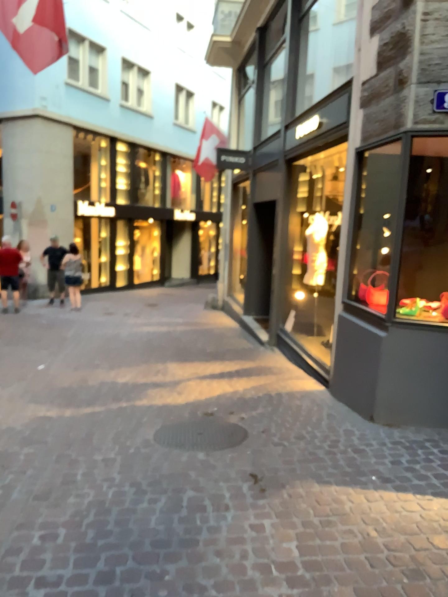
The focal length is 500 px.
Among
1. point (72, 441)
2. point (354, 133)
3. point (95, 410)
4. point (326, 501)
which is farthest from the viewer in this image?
point (354, 133)

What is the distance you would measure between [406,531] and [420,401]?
163 centimetres

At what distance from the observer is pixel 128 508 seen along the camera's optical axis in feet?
8.43

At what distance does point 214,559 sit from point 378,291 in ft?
9.96

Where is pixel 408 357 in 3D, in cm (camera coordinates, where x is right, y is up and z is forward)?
(144, -50, 391)

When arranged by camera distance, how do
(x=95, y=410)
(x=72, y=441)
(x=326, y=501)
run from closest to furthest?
(x=326, y=501)
(x=72, y=441)
(x=95, y=410)

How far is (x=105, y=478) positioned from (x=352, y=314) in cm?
258

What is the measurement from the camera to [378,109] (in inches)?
168

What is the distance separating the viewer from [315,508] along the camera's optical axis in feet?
8.53

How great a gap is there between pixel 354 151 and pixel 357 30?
1051 millimetres

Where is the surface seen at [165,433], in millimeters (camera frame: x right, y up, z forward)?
(-421, -1040, 3701)

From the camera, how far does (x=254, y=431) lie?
12.4 feet

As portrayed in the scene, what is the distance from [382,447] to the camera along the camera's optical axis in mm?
3426

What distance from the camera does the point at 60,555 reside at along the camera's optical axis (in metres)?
2.16

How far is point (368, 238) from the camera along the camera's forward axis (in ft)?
15.9

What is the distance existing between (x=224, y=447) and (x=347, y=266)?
2337 mm

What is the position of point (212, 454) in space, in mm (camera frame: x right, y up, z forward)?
(-70, -1067, 3307)

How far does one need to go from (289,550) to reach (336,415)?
2043 mm

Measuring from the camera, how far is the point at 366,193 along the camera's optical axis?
480 centimetres

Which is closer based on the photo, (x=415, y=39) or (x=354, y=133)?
(x=415, y=39)

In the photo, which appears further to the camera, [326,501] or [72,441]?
[72,441]

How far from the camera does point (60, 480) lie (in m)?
2.88

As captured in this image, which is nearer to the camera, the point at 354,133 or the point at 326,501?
the point at 326,501
